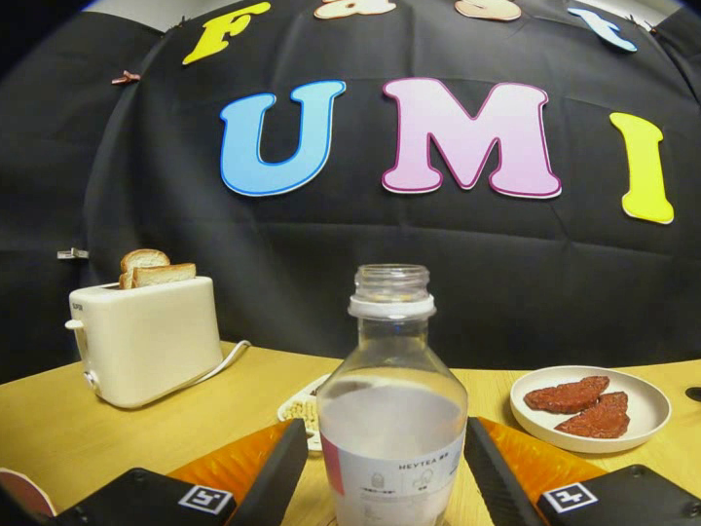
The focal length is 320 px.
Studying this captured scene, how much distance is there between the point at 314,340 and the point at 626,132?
2.816 feet

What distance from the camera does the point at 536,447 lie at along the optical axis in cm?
9.0

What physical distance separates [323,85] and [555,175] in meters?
0.540

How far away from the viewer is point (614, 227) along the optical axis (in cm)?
45.5

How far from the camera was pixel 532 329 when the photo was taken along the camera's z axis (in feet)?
1.657

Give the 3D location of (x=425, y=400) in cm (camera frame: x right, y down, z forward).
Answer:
(2.5, 5.5, 9.9)

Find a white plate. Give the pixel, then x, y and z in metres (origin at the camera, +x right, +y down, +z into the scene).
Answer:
(642, 401), at (0.324, 0.172, 0.209)

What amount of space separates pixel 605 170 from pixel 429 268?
17.05 inches

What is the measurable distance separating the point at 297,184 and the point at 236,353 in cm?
40.1

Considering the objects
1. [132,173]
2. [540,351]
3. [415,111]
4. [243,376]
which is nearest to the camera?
[243,376]

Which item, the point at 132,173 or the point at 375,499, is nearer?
the point at 375,499

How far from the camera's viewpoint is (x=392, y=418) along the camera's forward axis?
0.319 feet

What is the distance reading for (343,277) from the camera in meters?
0.612

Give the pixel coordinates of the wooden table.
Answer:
(53, 426)

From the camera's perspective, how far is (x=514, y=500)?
2.37 inches

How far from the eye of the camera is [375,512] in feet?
0.309

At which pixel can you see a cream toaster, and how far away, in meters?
[145,343], 0.344 meters

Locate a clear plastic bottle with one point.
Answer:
[391,416]

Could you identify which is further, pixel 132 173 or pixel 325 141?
pixel 132 173

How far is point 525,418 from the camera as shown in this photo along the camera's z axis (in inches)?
9.07

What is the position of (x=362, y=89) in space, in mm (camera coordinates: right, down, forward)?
(12, -435, 599)
